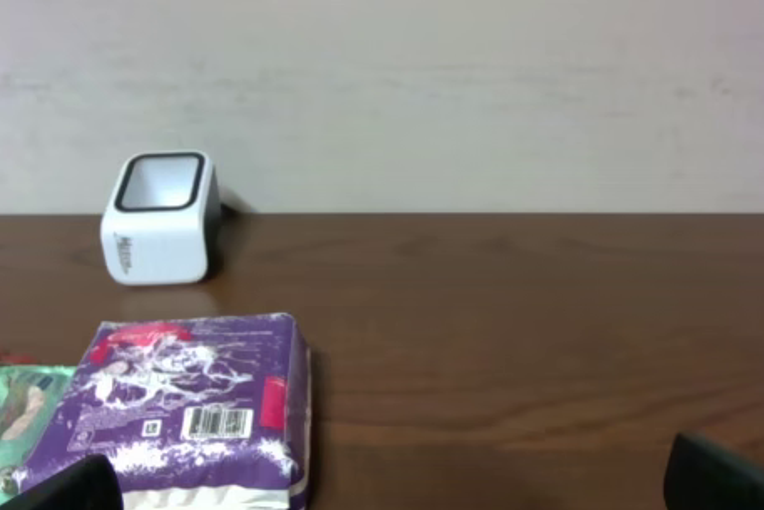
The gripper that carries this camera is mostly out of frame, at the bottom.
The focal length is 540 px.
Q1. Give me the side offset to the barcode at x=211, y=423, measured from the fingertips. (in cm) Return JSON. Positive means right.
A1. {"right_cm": -8.0}

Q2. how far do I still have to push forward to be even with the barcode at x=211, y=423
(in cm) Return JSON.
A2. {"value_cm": 13.4}

